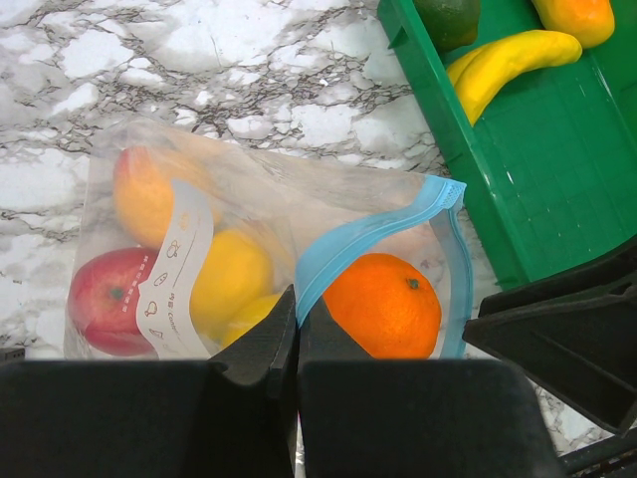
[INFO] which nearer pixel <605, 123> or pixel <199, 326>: pixel <199, 326>
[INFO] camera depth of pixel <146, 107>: 13.3 inches
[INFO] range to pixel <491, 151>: 15.3 inches
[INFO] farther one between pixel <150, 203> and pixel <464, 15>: pixel <464, 15>
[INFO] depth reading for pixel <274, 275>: 11.1 inches
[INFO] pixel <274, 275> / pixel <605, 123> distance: 15.6 inches
